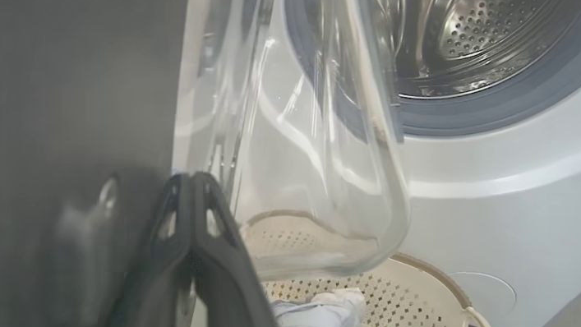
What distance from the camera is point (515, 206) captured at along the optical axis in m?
0.527

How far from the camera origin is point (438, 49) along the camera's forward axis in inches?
18.71

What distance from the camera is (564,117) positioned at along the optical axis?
1.552 ft

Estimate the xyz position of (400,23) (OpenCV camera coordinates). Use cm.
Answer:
(12.0, -15.4, 46.7)

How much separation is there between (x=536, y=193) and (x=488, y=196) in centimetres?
4.5

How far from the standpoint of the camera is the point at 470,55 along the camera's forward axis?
471mm

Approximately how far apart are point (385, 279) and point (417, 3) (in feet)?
1.164

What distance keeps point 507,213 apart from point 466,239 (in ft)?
0.197

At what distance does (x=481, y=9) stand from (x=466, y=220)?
24.9 cm

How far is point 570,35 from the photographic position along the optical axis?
424mm

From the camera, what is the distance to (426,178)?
545 mm

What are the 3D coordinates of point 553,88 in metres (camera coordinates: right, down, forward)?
(0.257, -0.077, 0.455)

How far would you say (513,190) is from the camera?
0.516 meters

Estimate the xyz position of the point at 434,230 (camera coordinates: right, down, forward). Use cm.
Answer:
(17.4, 8.1, 57.1)

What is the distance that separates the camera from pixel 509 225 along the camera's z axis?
545mm

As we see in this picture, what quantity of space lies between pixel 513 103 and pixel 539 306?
297 mm

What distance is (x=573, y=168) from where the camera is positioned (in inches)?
19.27
